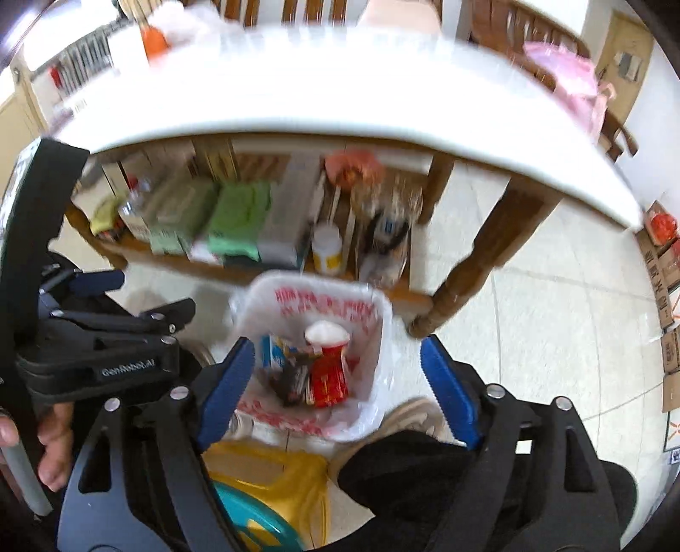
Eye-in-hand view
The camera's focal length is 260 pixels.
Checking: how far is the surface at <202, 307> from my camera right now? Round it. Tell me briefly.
Close to 61 cm.
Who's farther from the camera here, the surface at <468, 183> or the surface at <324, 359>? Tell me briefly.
The surface at <468, 183>, it's more distant.
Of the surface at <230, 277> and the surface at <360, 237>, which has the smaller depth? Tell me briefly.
The surface at <360, 237> is nearer the lens.
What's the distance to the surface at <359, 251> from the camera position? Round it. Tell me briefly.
41 cm.
